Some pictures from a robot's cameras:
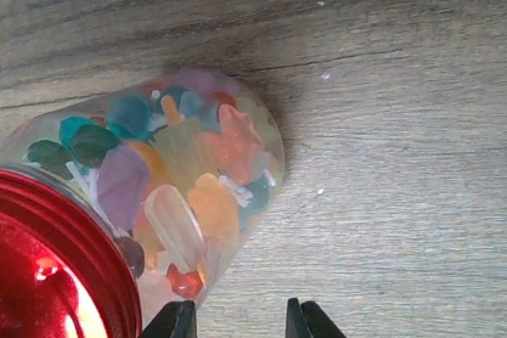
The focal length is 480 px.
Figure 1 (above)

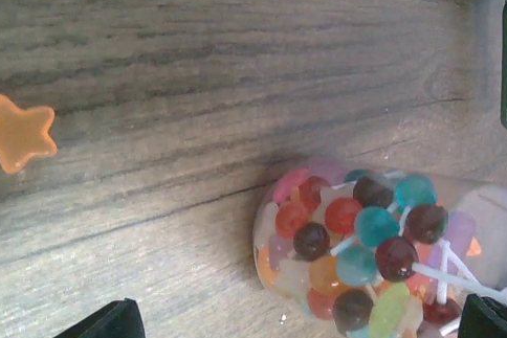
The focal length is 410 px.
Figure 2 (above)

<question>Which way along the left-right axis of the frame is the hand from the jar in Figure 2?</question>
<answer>left</answer>
